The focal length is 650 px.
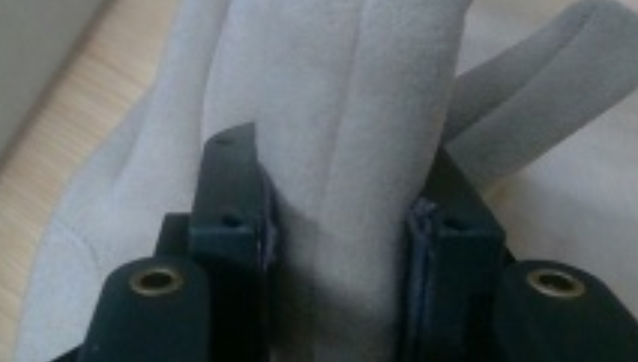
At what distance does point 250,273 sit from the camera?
0.256ft

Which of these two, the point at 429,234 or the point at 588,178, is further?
the point at 588,178

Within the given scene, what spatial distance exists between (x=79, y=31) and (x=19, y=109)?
41 mm

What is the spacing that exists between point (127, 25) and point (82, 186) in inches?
5.51

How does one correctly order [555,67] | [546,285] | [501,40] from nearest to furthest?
[546,285] → [555,67] → [501,40]

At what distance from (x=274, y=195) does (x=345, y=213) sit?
10 millimetres

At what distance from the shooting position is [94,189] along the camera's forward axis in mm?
145

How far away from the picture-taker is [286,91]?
87 millimetres

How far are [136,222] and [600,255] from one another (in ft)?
0.41

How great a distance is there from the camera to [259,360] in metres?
0.08

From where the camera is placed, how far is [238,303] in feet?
0.26

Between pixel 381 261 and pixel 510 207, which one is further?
pixel 510 207

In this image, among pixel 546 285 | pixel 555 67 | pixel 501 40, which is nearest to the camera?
pixel 546 285

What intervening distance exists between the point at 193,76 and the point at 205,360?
0.308 ft

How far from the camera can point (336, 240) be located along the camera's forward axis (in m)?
0.09

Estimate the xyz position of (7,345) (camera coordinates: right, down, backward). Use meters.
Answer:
(-0.112, 0.059, -0.226)

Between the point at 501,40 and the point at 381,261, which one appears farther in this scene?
the point at 501,40

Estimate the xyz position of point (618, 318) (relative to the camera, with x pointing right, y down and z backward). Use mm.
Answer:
(30, 14, -70)

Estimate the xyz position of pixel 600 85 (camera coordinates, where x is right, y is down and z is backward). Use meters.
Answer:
(0.043, -0.015, -0.104)

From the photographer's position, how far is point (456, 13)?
83 mm

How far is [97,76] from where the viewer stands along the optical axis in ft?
0.86

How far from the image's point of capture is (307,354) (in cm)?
8.8

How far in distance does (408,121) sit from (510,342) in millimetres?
30
